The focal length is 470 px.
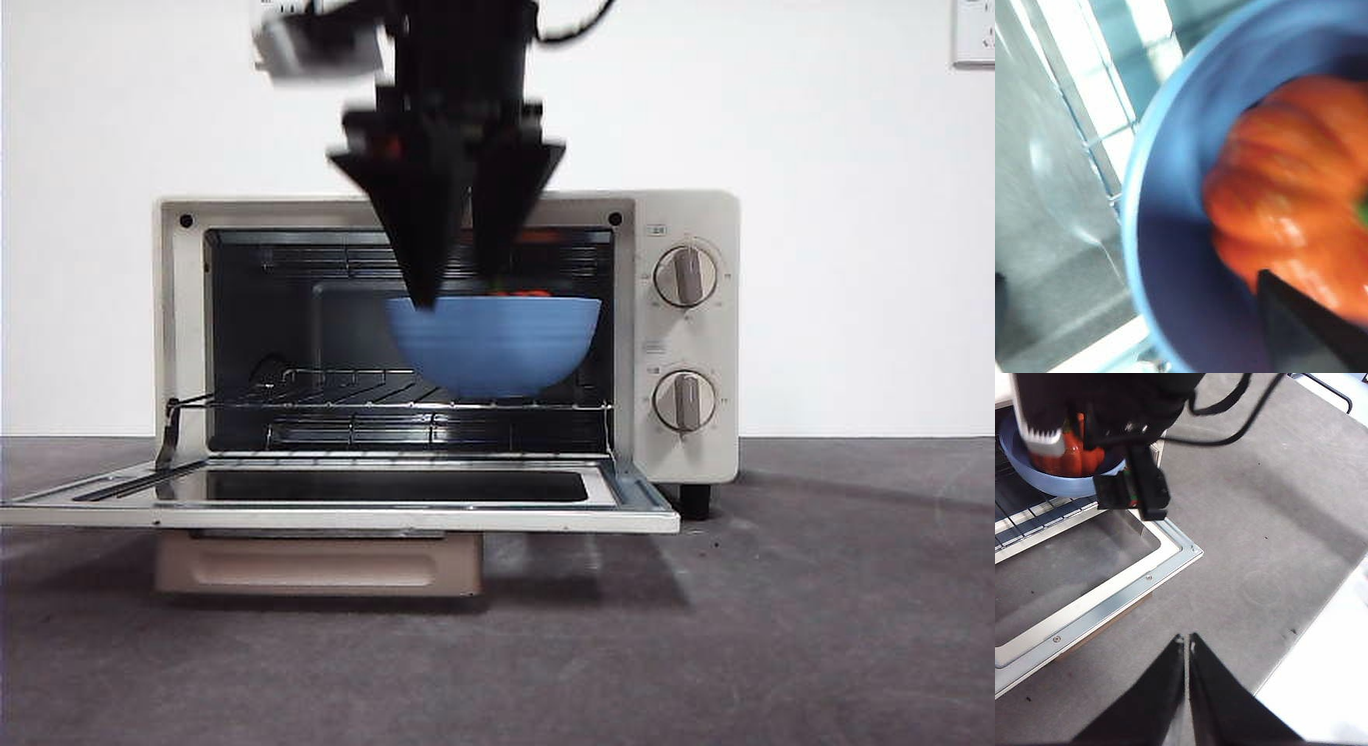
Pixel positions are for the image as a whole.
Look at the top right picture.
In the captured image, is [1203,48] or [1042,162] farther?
[1042,162]

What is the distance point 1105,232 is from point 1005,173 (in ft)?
0.21

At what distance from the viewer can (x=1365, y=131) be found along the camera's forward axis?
0.18m

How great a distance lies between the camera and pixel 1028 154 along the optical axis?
0.23m

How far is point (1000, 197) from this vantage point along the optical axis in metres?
0.23

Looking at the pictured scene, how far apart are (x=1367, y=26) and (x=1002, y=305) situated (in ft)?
0.56

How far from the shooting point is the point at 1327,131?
18.1 centimetres

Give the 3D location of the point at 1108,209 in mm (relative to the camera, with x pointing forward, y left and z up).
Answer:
(256, 40, -12)

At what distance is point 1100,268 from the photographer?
0.26 meters

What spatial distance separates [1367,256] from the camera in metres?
0.18

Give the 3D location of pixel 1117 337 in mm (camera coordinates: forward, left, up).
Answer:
(273, 37, -87)

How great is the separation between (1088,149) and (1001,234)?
6.2 cm

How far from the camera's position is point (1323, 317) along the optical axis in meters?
0.10

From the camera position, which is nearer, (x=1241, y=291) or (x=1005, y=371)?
(x=1241, y=291)

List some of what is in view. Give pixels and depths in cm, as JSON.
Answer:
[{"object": "orange pumpkin", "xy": [1323, 196], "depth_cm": 17.8}]

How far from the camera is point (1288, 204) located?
0.18 meters

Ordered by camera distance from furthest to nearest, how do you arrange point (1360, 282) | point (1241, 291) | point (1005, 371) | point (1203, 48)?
point (1005, 371), point (1241, 291), point (1360, 282), point (1203, 48)

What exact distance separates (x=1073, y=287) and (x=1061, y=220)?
1.54 inches
